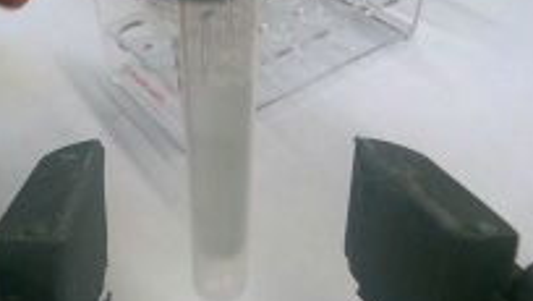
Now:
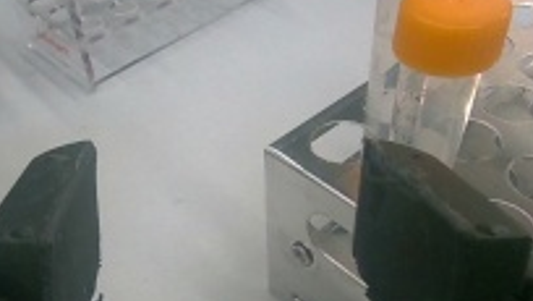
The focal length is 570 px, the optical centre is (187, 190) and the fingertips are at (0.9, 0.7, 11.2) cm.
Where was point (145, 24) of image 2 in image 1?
[253, 69]
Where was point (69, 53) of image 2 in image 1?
[161, 99]
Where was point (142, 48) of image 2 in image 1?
[247, 96]
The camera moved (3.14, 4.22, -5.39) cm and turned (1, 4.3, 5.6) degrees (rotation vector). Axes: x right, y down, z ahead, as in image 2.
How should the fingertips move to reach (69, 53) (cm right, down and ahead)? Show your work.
In image 1: (161, 99)
Lens distortion: small
With the camera's turn undone = (161, 99) rotated by (-1, -4.3, -5.6) degrees = (110, 114)
Disparity in y = 114 - 53 = 61 px
Pixels from centre = 114 - 190 = -76 px
Depth = (focal length * move down - pixels from centre * move ahead) / disparity = (570 * 4.22 - (-76) * (-5.39)) / 61 = (2405.4 - 409.64) / 61 = 1995.76 / 61 = 32.7 cm
Right of the camera = (x - centre x) * depth / focal length = (69 - 187) * 32.7 / 570 = -6.8 cm
Down from the camera = (y - centre y) * depth / focal length = (53 - 190) * 32.7 / 570 = -7.9 cm
From the fingertips = (right, down, depth) - fingertips = (-6.8, -7.9, 32.7) - (0.9, 0.7, 11.2) = (-7.7, -8.6, 21.5) cm
Between the fingers? no
